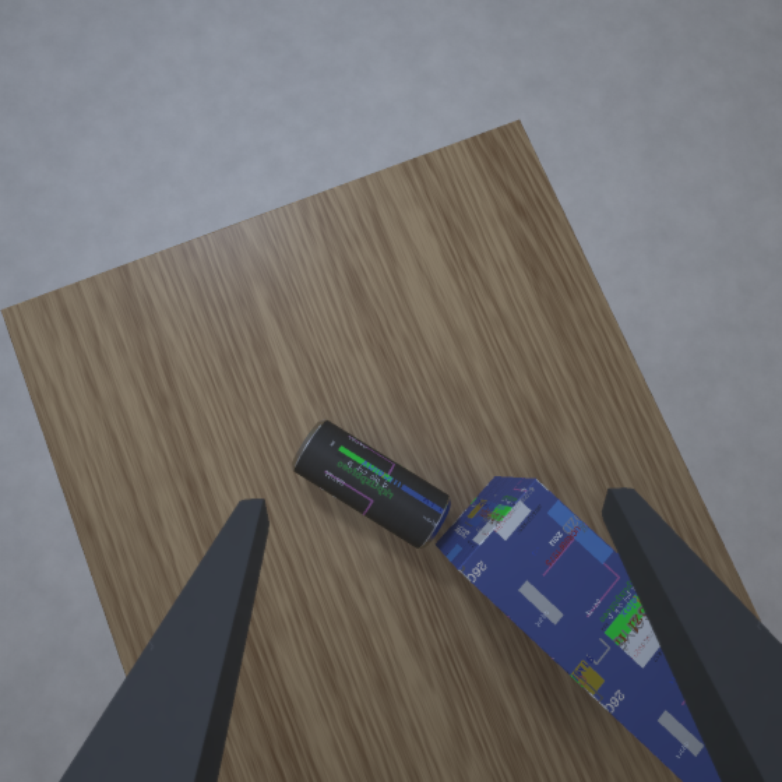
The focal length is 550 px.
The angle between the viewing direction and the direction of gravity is 8°.
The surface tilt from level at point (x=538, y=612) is 0°.
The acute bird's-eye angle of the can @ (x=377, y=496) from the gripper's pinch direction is 33°.
